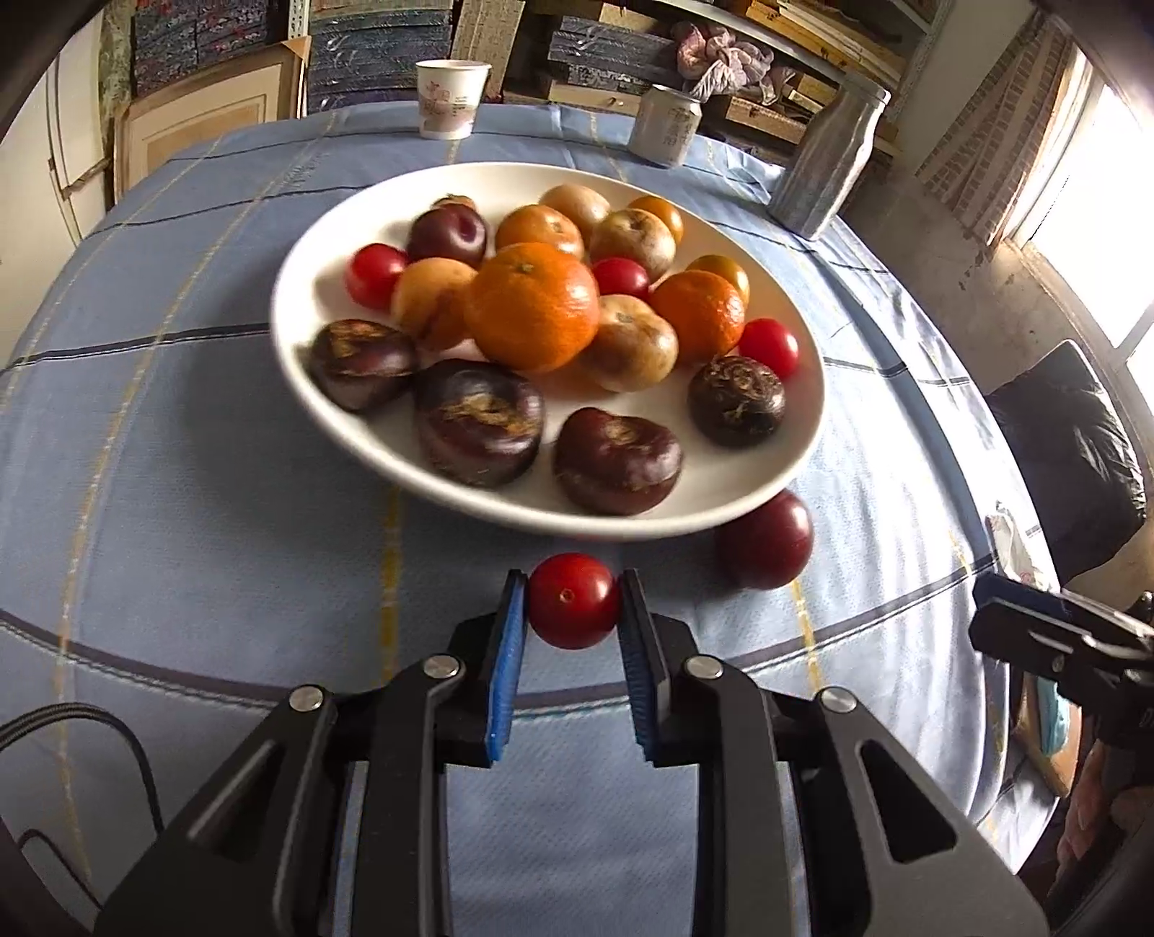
The white plate @ (x=723, y=486) won't move. To reach it, does the cherry tomato @ (x=374, y=268) go up or down in the image? down
Look at the small red tomato @ (x=575, y=603): is the metal bottle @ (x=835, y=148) to its left or its right in the photo? right
Is the small red tomato @ (x=575, y=603) too wide for the fingers, given they open to 10 mm? Yes or no? yes
